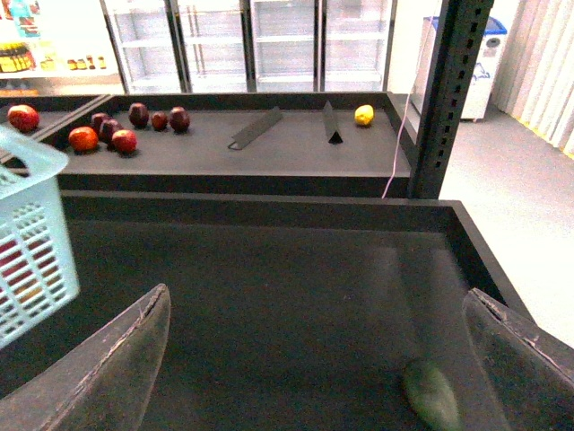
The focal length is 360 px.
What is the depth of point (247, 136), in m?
1.230
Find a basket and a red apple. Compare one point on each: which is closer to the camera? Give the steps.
Basket: at (39, 277), depth ~ 39.0 cm
Red apple: at (124, 139), depth ~ 116.5 cm
Compare the depths: 39.0 < 116.5
Answer: basket
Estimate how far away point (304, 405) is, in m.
0.469
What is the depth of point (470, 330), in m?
0.099
